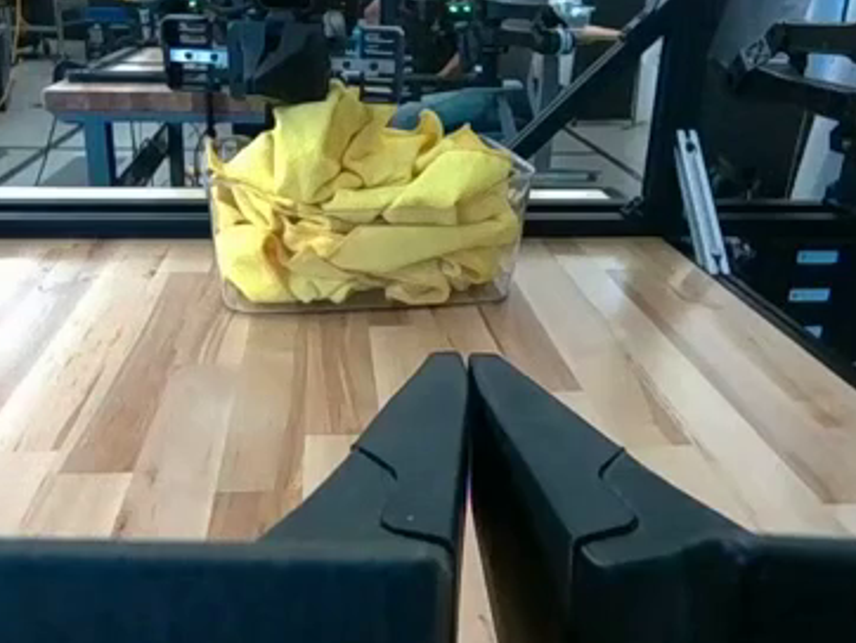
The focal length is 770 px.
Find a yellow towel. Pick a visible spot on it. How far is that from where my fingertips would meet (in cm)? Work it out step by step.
Where the fingertips would meet: at (473, 393), depth ≈ 11.0 cm
Yellow towel: at (362, 206), depth ≈ 56.1 cm
Ahead = object depth - fingertip depth = 56.1 - 11.0 = 45.1 cm
Right of the fingertips ≈ -3.9 cm
Down from the fingertips ≈ -5.8 cm
Distance = sqrt(ahead^2 + right^2 + down^2) = sqrt(45.1^2 + (-3.9)^2 + (-5.8)^2) = 45.6 cm
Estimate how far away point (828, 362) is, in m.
0.539
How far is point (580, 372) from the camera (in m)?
0.517
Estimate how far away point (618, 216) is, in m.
0.800
